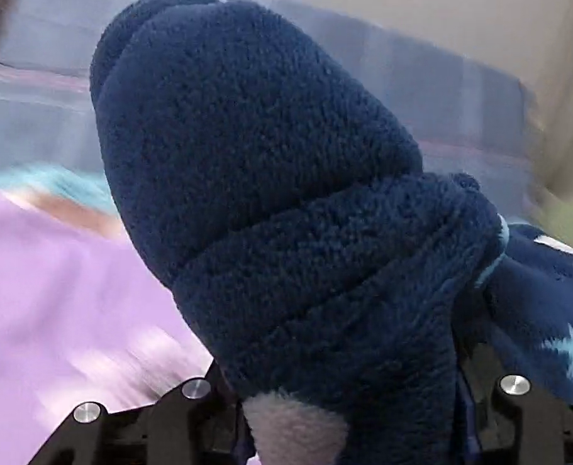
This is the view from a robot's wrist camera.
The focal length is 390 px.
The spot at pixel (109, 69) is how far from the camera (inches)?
around 3.4 in

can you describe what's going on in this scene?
a gripper is holding up a bunched, folded piece of fuzzy navy fabric right in front of the camera. behind it there's a blurry purple area with some pale patches, and a blue-grey surface further back. a bit of the fabric near the bottom has a pale patch on it.

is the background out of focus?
yes, it's pretty blurry

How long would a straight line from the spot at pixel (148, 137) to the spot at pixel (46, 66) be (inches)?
around 30.5 in

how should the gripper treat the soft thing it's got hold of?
pinch it firmly but don't yank it

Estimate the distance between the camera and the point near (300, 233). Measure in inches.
around 2.8 in

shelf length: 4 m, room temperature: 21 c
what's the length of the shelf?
the shelf is 4 m long.

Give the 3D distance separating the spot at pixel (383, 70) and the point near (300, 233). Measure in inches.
around 36.2 in

